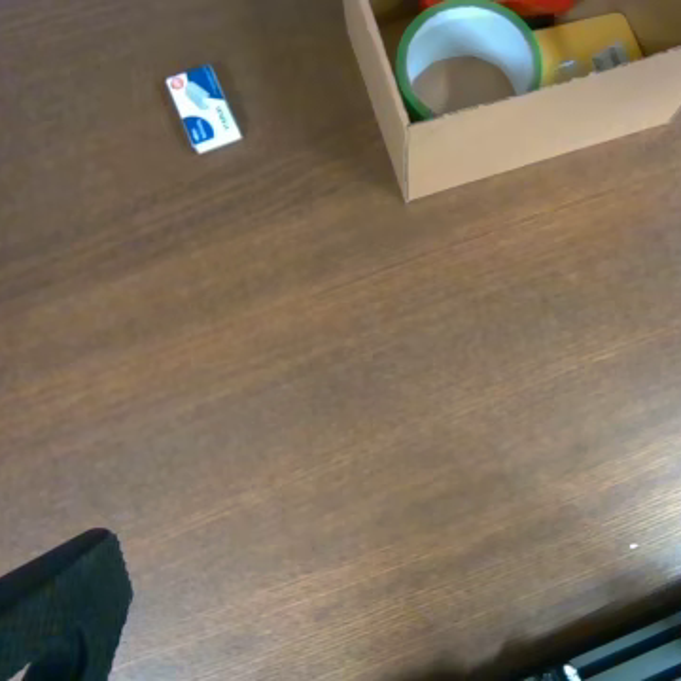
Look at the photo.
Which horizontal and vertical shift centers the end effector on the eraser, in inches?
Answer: 5.6 to the left / 0.8 up
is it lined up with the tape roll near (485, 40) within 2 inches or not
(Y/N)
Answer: N
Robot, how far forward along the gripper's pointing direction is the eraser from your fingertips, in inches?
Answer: 13.5
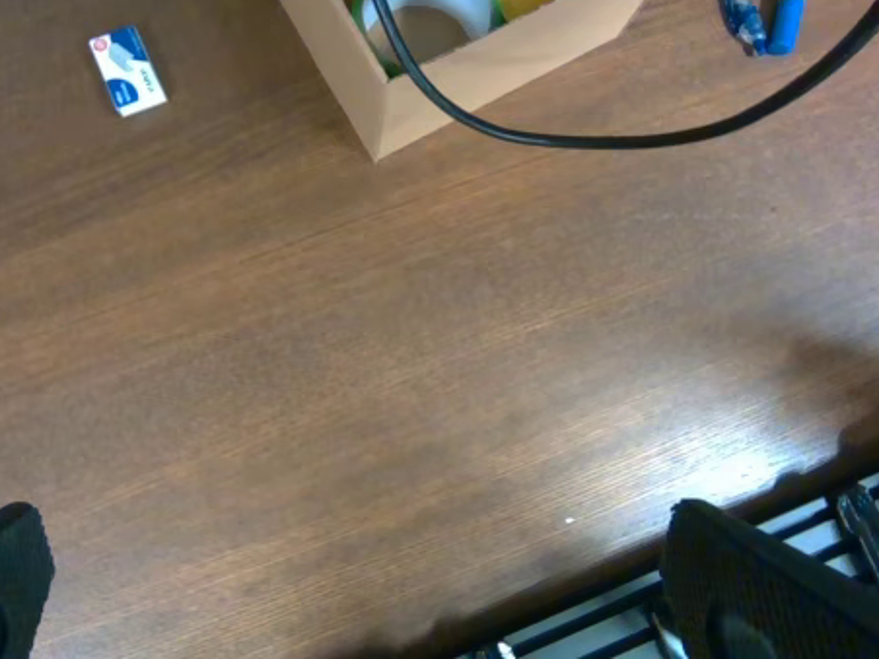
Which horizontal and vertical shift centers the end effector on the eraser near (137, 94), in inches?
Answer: 5.6 to the left / 0.8 up
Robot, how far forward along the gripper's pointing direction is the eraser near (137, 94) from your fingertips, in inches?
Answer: 13.5
